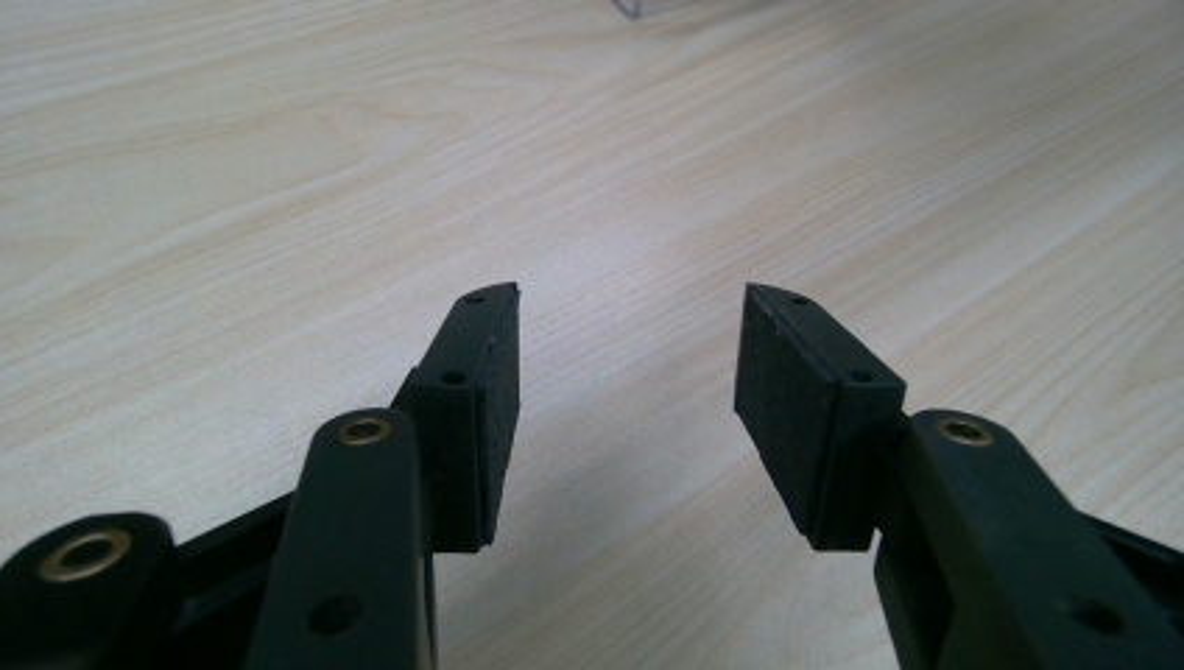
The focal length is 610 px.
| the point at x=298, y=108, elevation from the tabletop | 0 cm. |
